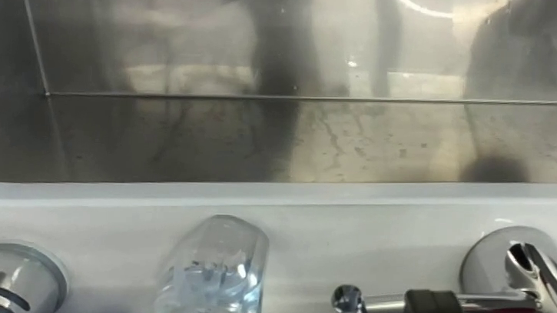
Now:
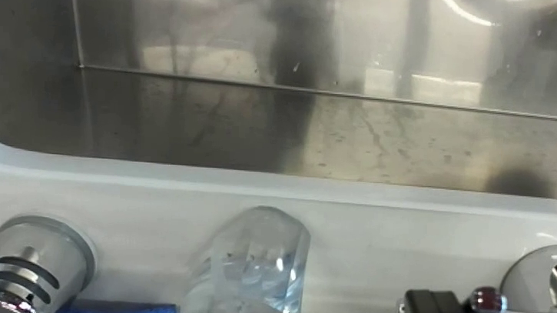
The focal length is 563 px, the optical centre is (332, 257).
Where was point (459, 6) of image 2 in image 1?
[411, 1]
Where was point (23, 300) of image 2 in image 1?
out of view
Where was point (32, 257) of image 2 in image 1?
[3, 282]
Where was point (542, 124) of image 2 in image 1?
[501, 109]
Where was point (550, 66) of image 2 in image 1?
[505, 52]
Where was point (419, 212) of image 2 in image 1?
[373, 207]
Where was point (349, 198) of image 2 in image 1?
[303, 200]
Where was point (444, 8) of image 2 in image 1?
[394, 6]
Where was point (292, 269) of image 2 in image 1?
[252, 273]
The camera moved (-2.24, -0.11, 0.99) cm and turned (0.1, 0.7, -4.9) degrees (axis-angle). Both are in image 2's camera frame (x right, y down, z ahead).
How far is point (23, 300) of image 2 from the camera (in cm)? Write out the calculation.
Match in image 1: out of view, so can't triangulate
Estimated depth ≈ 22.0 cm
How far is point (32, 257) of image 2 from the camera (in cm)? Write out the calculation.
Match in image 1: (3, 282)
Lens distortion: small
With the camera's turn undone = (3, 282) rotated by (-0.1, -0.7, 4.9) degrees = (-7, 254)
Shift in x = -7 - 32 = -39 px
Pixels from centre = -7 - 332 = -339 px
Depth = (focal length · move right - pixels from centre · move ahead) / shift = (563 · (-2.24) - (-339) · 0.99) / (-39) = (-1261.12 - (-335.61)) / (-39) = -925.51 / (-39) = 23.7 cm
